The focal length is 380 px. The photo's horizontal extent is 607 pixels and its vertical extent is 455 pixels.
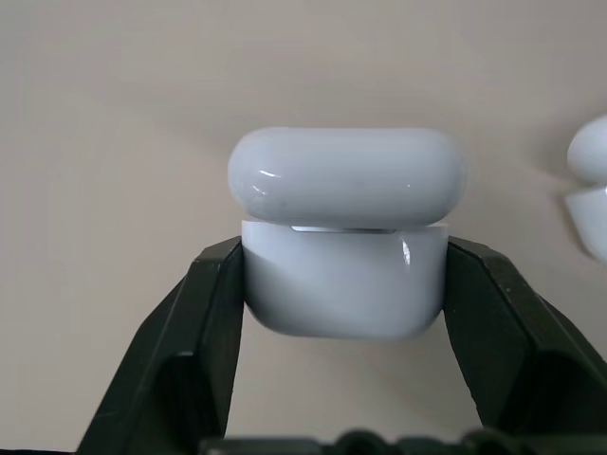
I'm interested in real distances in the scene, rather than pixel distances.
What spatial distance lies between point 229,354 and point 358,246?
0.115 feet

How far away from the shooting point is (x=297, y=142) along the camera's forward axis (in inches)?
2.81

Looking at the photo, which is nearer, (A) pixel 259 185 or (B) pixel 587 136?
(A) pixel 259 185

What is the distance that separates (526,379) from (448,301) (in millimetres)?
26

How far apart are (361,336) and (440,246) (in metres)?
0.027

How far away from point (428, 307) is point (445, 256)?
0.012m

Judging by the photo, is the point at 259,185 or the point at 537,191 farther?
the point at 537,191

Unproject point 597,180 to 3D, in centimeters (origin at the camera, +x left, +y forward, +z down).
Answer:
(-9.1, 11.4, -1.5)

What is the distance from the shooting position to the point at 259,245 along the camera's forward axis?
8.4 centimetres

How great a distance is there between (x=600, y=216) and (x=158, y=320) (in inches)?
5.05

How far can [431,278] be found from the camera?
0.083 meters

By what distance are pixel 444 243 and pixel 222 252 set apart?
50mm

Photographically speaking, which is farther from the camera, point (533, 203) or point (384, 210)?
point (533, 203)

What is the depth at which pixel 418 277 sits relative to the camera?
3.22 inches

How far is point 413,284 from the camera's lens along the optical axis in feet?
0.268

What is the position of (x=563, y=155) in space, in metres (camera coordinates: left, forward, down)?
(-0.090, 0.127, -0.025)

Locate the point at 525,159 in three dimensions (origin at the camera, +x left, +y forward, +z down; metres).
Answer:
(-0.077, 0.128, -0.024)

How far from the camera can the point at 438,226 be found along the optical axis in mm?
83

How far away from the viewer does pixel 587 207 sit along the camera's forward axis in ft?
0.377

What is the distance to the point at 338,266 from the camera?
82mm

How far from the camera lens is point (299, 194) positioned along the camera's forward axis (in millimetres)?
70
